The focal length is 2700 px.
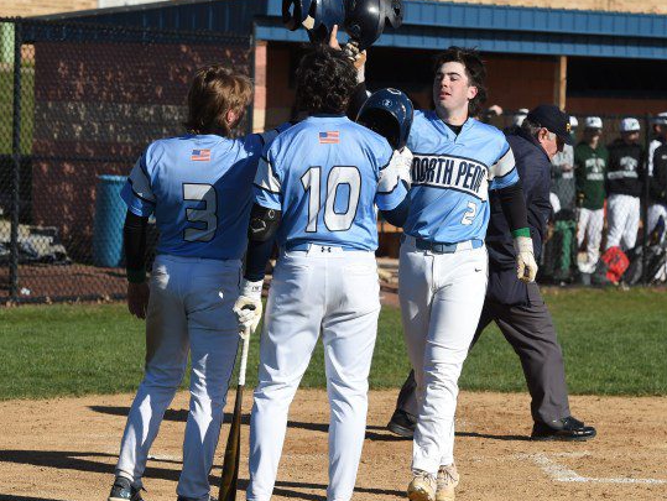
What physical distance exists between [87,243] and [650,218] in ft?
25.1

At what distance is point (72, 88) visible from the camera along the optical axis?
37239mm

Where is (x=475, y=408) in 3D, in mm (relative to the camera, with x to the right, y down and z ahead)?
(974, 1084, 18471)

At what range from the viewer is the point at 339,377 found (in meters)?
11.6

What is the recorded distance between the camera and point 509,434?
54.7 feet

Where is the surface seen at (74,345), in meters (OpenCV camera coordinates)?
(-2.23, 0.82, 23.21)

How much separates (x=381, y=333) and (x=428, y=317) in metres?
12.5

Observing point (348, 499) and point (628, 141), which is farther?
point (628, 141)

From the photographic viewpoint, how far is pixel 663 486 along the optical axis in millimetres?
14021

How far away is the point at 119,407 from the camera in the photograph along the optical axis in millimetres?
18226

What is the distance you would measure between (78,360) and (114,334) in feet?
9.34

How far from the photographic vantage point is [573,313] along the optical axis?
95.6 feet

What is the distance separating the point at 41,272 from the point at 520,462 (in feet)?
57.3

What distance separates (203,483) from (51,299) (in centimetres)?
1657

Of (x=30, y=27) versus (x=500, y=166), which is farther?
(x=30, y=27)

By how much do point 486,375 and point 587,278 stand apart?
12382 millimetres

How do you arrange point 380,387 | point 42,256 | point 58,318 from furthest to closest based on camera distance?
1. point 42,256
2. point 58,318
3. point 380,387

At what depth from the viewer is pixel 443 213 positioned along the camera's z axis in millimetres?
12972

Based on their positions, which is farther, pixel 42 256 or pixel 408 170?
pixel 42 256

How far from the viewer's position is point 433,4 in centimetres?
3723

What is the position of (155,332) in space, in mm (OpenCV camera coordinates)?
(-805, 369, 12183)

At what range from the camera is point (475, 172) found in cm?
1308

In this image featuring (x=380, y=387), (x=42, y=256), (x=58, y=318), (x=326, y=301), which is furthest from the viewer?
(x=42, y=256)
